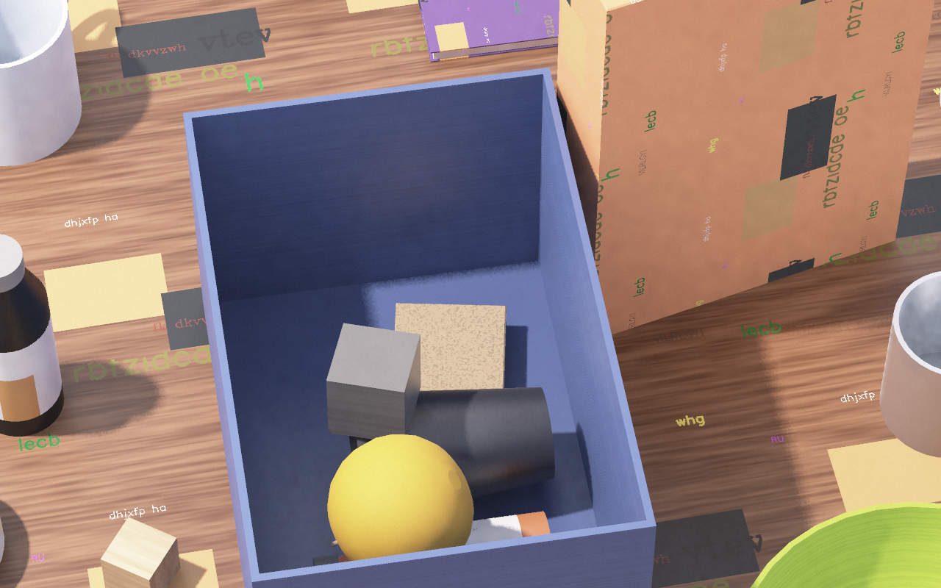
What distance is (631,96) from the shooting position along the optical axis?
177.6cm

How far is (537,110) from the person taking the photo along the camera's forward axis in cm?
186.3

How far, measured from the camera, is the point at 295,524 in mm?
1863

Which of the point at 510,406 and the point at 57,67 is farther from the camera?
the point at 57,67

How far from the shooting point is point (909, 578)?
5.916 feet

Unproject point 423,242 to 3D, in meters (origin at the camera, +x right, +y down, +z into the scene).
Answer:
(-0.027, -0.029, 1.941)

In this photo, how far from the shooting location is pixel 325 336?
193.9 centimetres

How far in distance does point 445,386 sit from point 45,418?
225 millimetres

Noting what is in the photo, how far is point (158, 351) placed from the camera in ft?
6.354

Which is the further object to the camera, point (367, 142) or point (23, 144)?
point (23, 144)

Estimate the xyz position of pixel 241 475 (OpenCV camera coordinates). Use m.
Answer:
(-0.114, 0.090, 1.682)

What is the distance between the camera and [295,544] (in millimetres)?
1855

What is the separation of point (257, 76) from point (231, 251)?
0.179 metres

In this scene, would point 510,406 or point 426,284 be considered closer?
point 510,406

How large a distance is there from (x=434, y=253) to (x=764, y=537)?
0.256 m

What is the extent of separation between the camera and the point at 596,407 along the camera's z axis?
179.8 cm

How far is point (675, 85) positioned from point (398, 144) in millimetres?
172

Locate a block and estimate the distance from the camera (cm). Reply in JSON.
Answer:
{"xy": [373, 382], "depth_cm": 177.9}
